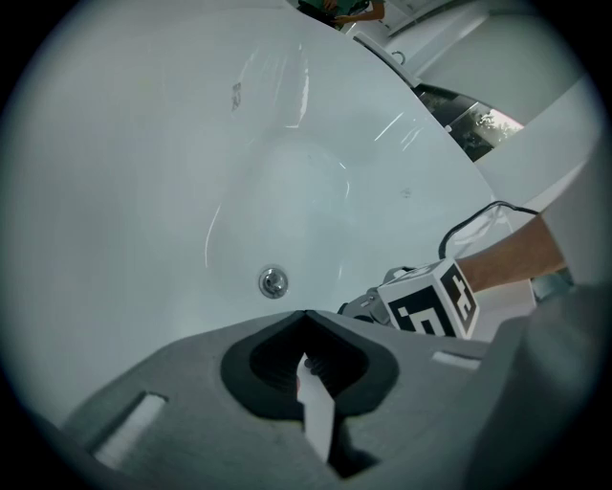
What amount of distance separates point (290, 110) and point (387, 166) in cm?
44.2

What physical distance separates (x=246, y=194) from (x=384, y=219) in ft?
1.279

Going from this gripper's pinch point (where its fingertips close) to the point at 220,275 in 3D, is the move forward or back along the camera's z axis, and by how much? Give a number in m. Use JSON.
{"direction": "forward", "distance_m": 0.145}

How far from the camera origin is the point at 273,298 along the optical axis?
305 millimetres

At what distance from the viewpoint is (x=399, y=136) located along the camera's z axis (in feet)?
1.376

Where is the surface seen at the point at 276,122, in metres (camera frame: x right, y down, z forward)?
(-0.116, -0.466, 0.460)

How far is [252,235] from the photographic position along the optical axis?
0.320 m

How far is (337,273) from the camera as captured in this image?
0.373 m

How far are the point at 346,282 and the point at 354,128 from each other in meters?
0.631

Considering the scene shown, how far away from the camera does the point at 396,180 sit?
0.399 m

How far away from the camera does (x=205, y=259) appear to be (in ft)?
0.778

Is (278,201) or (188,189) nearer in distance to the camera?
(188,189)

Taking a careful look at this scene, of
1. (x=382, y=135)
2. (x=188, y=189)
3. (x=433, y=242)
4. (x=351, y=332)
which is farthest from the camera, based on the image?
(x=382, y=135)

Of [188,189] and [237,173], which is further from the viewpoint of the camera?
[237,173]

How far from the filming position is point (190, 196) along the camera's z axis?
21.3 centimetres

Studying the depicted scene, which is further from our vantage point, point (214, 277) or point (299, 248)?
point (299, 248)

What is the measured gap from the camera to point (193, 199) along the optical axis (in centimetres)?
21.9

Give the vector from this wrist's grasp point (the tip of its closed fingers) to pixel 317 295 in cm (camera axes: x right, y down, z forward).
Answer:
(2.0, 7.7, 23.4)

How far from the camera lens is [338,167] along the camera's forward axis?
0.556 metres

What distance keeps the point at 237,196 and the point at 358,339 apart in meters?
0.359

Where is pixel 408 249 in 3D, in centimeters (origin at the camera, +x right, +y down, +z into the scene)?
(26.9, 1.8, 33.4)

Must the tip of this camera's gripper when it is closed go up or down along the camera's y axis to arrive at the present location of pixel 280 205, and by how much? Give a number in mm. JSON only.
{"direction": "up", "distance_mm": 157}

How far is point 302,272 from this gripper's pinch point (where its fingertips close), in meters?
0.244

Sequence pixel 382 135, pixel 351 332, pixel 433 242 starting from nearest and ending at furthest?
pixel 351 332 → pixel 433 242 → pixel 382 135

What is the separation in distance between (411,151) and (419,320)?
1.762 feet

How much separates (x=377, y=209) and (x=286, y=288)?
0.354m

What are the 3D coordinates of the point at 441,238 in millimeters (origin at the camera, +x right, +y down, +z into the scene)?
(335, -10, 282)
